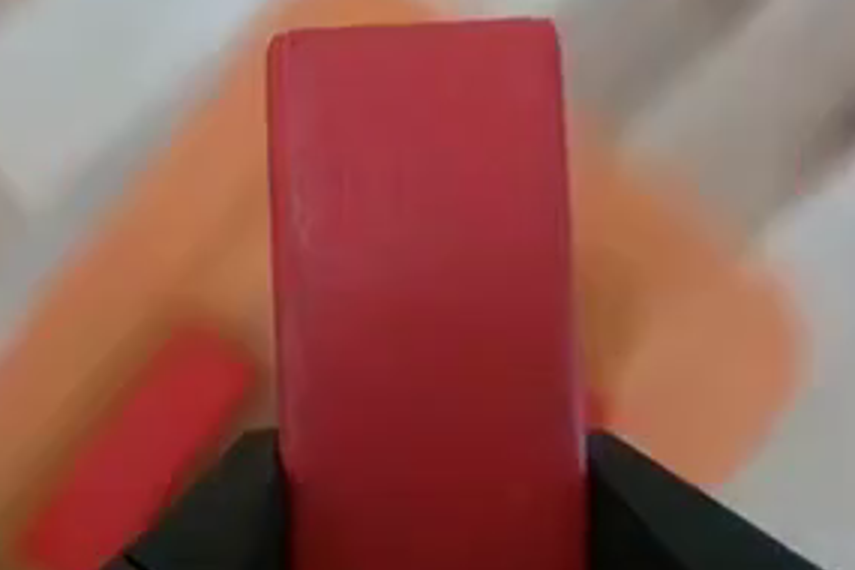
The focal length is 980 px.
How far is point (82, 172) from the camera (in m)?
0.268
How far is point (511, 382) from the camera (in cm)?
9.3
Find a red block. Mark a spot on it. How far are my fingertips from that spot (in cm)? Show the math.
Where the fingertips would meet: pixel (414, 483), depth ≈ 11.0 cm
Red block: pixel (418, 163), depth ≈ 9.6 cm
Forward = object depth − fingertip depth = 9.6 − 11.0 = -1.4 cm
Right of the fingertips ≈ -0.1 cm
Down from the fingertips ≈ -3.4 cm
Straight-line distance = √(forward² + right² + down²) = √((-1.4)² + (-0.1)² + (-3.4)²) = 3.7 cm
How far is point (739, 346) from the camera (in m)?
0.262
